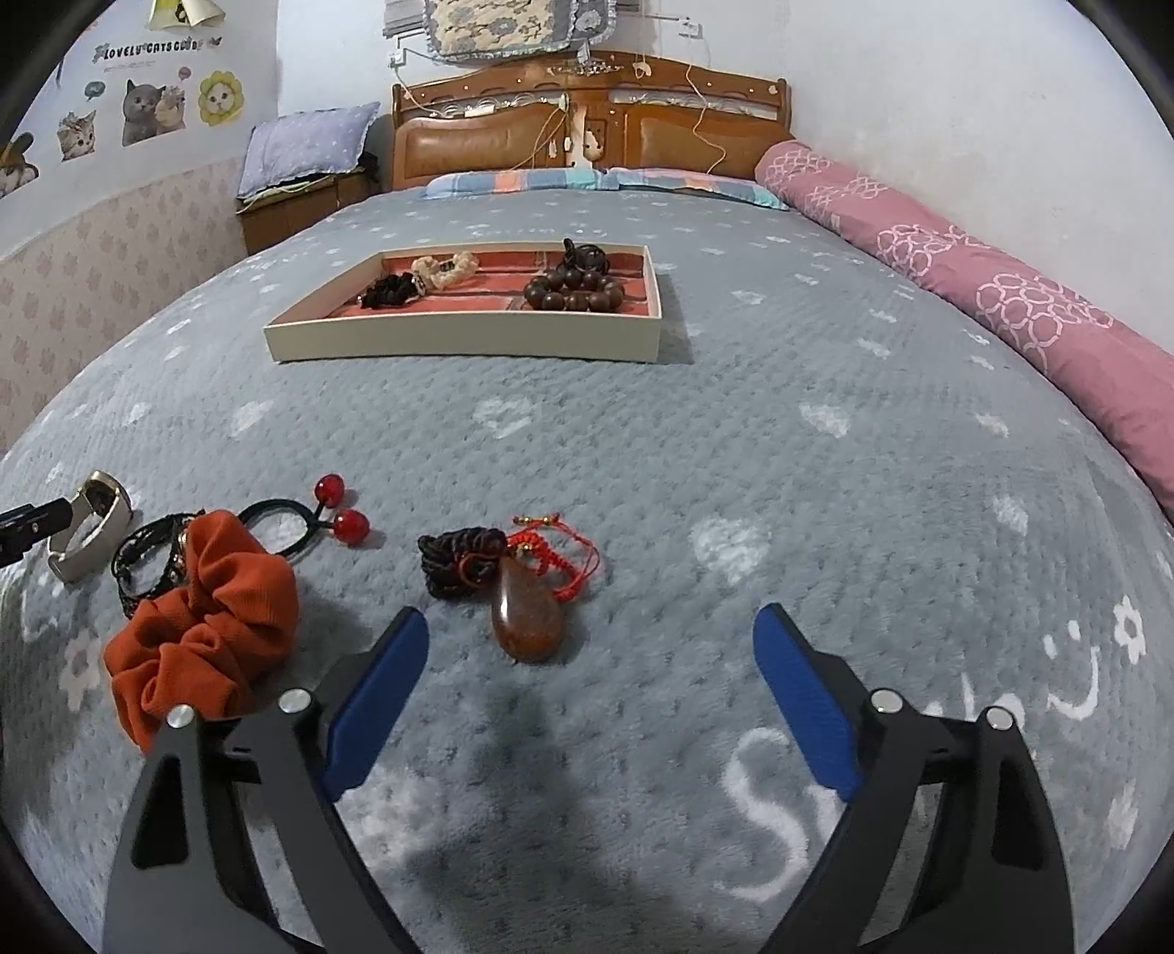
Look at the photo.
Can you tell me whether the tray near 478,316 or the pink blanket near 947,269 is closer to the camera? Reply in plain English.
Between the pink blanket near 947,269 and the tray near 478,316, the nearer to the camera turns out to be the tray.
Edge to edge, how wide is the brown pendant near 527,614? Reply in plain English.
The brown pendant near 527,614 is approximately 2.3 cm in width.
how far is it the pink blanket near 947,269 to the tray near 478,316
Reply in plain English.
The vector from the pink blanket near 947,269 to the tray near 478,316 has a length of 85.4 cm.
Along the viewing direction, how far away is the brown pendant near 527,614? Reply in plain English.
The distance from the camera to the brown pendant near 527,614 is 14.3 cm.
